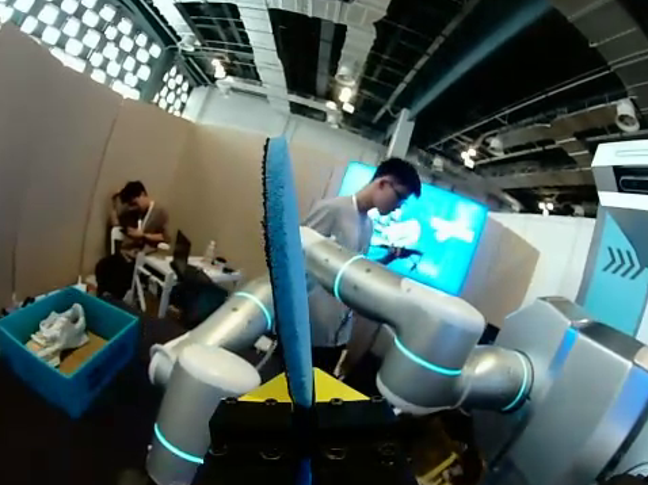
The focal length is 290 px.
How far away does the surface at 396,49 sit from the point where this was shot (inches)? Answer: About 166.1 inches.
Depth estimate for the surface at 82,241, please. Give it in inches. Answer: About 71.7 inches.
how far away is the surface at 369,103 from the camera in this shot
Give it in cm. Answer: About 643.1 centimetres.
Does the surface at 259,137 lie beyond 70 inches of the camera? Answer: Yep.
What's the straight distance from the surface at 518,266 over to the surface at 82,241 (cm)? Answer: About 402.8 centimetres.
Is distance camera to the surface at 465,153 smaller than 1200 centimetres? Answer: Yep.
